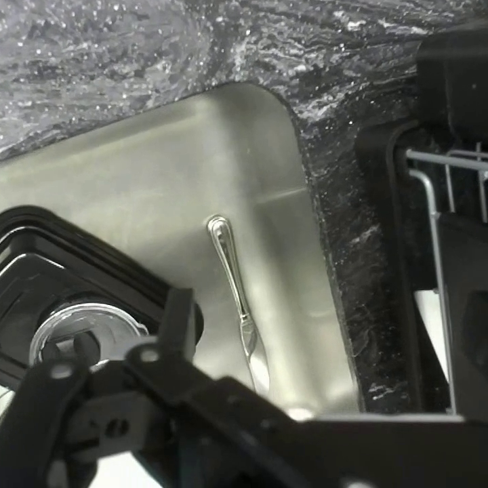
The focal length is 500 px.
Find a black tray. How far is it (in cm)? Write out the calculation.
Pixel: (33, 265)
Opposite edges: (6, 386), (90, 234)
Apparent size = sqrt((90 - 6)**2 + (386 - 234)**2) = 174 px
True size ~ 13.9 cm
Distance from the camera = focal length * true size / apparent size = 500 * 13.9 / 174 = 39.9 cm
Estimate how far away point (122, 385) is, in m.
0.11
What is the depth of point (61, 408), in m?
0.10
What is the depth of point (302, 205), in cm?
35.7
